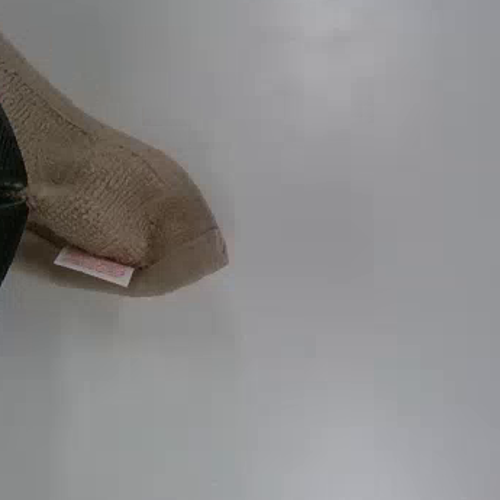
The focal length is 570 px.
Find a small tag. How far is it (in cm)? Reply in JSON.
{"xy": [93, 265], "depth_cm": 22.7}
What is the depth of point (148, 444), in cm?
21.7
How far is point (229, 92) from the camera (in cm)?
27.4
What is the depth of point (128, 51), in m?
0.258
